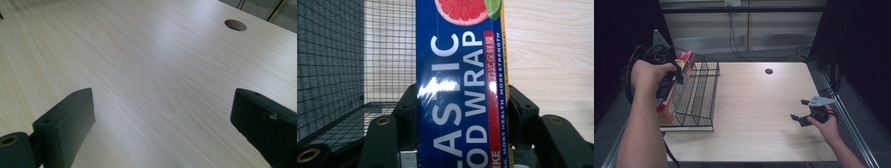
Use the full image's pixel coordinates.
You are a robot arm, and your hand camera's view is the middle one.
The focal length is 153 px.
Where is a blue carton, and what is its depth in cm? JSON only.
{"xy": [459, 105], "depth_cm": 7.9}
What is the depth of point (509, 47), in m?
0.386
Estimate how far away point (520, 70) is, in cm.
39.6
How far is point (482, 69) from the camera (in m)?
0.079
